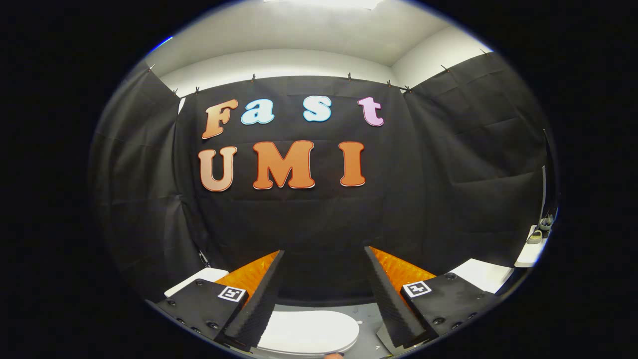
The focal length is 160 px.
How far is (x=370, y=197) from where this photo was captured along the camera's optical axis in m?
1.056

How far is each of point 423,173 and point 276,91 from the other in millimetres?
1376

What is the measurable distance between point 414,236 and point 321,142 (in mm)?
1036

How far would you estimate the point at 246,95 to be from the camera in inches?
40.97

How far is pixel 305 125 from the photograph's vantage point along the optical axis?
1.047 meters

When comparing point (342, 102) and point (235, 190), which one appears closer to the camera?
point (235, 190)

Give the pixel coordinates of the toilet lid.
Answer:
(306, 331)

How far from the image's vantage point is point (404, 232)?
3.416 ft

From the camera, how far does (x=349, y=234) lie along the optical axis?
1024mm

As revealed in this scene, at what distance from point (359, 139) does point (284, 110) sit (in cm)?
59.4

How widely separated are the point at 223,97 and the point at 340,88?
102.6 centimetres

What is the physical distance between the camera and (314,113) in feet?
3.501

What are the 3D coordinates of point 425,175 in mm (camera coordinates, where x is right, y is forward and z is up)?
(781, 1076, 96)

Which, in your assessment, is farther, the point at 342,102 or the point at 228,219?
the point at 342,102

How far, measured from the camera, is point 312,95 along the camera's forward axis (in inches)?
43.03

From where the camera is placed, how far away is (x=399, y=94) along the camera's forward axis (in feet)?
3.879

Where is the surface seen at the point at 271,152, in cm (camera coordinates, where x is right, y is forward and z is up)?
(-33.4, 99.5, 25.0)
